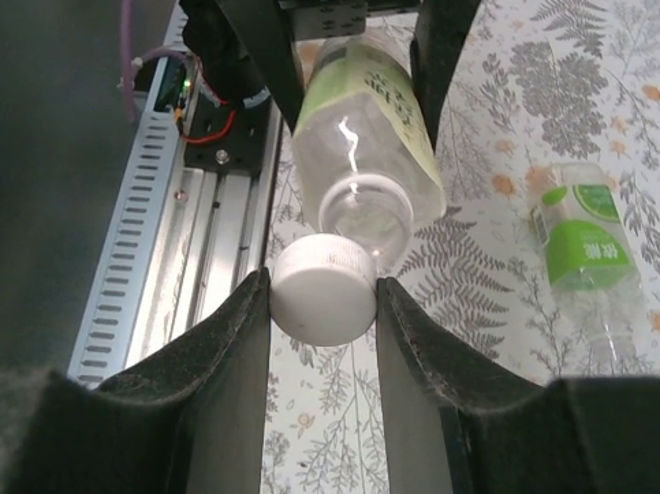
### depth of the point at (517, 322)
44cm.

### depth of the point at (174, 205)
47cm.

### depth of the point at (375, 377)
42cm.

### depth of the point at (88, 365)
41cm.

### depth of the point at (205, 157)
48cm.

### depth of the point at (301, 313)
14cm.

